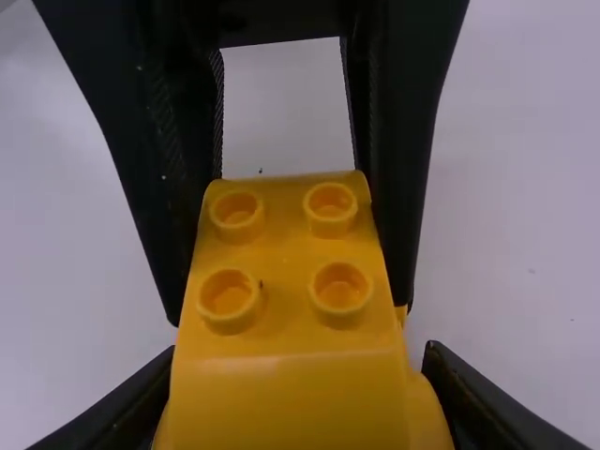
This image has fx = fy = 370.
Tell me the distance from the camera to the spot at (373, 166). Reply in plain English.

I'd say 6.3cm.

How far is the spot at (491, 369) from me, looking through this camera? Reply in plain English.

About 10.2cm.

Please report the distance between the lens and the spot at (213, 158). Reply in plain English.

Depth: 9.7cm.

Which is the more faraway one, the spot at (516, 172) or the spot at (27, 338)? Reply in plain English.

I think the spot at (516, 172).

How far does the spot at (563, 332) lie from the point of view of this shot? Reply in plain English.

Somewhere near 10.8cm.

